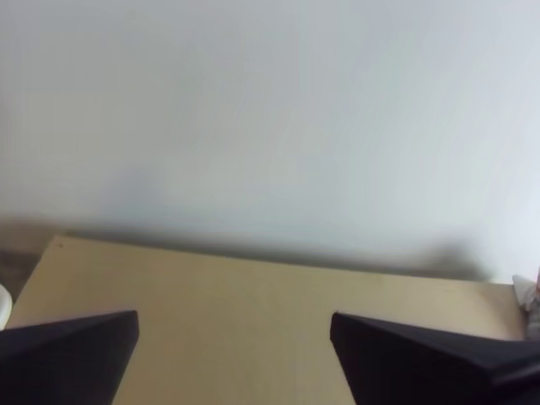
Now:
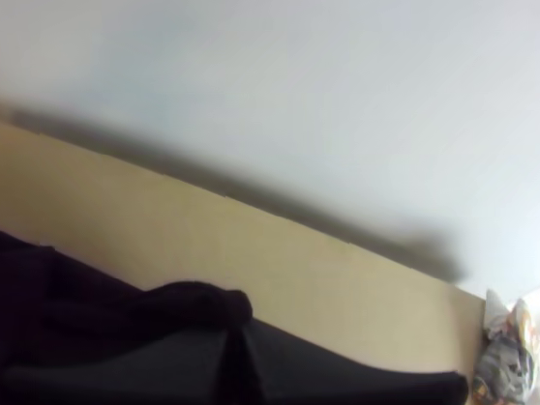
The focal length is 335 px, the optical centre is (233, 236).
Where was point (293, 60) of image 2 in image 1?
[292, 138]
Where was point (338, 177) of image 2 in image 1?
[353, 225]
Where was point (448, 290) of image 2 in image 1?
[478, 286]
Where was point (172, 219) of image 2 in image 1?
[233, 286]
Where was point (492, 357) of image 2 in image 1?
[535, 322]
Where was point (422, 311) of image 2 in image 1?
[460, 307]
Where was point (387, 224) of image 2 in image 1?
[407, 253]
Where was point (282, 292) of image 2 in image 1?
hidden
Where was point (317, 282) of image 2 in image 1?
[365, 307]
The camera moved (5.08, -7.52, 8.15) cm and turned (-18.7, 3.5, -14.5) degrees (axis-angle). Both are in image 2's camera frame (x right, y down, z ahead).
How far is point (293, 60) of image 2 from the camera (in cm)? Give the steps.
In image 1: (292, 138)
Lens distortion: too large to triangulate
Depth ≈ 42.1 cm
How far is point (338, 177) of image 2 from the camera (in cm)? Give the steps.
In image 1: (353, 225)
Lens distortion: too large to triangulate
Depth ≈ 59.1 cm
